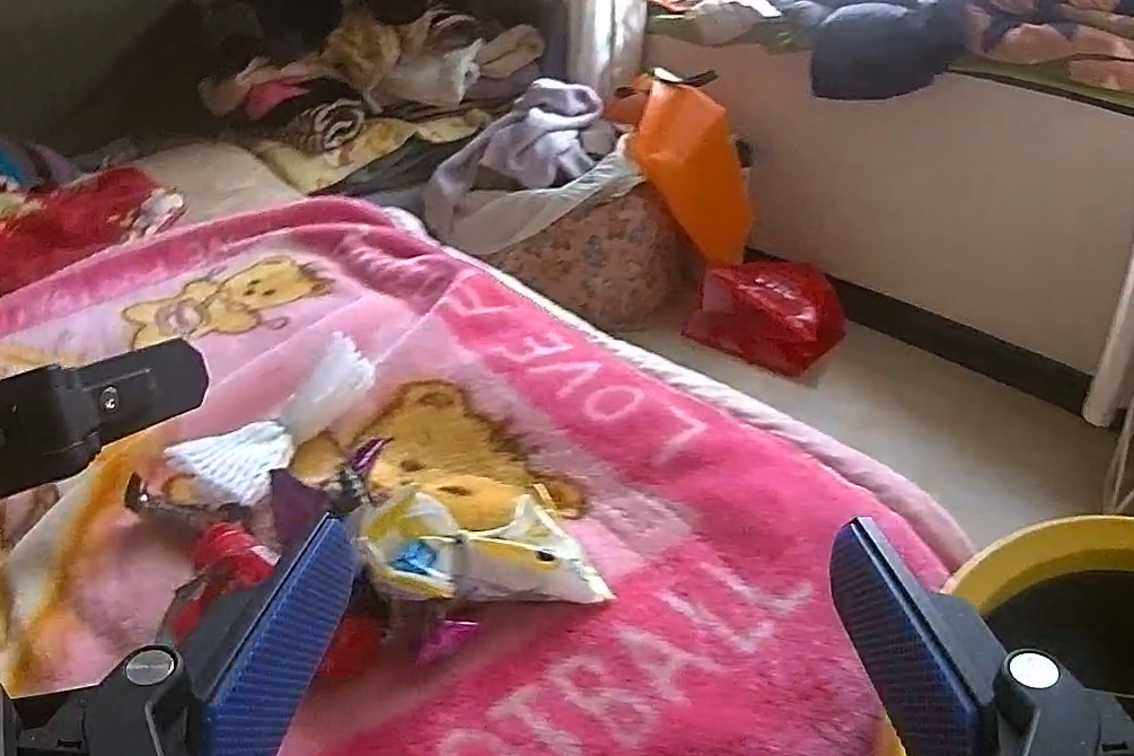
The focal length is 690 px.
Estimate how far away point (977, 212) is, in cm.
128.9
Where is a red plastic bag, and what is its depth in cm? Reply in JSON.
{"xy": [768, 313], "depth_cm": 146.2}
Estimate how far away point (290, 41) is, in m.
1.479
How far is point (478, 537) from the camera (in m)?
0.277
